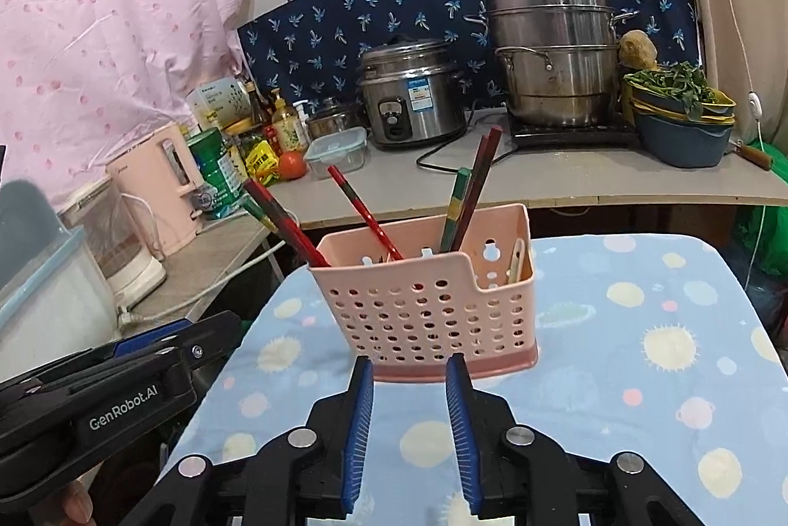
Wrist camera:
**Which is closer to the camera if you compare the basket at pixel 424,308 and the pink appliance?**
the basket

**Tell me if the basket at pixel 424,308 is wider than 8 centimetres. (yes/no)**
yes

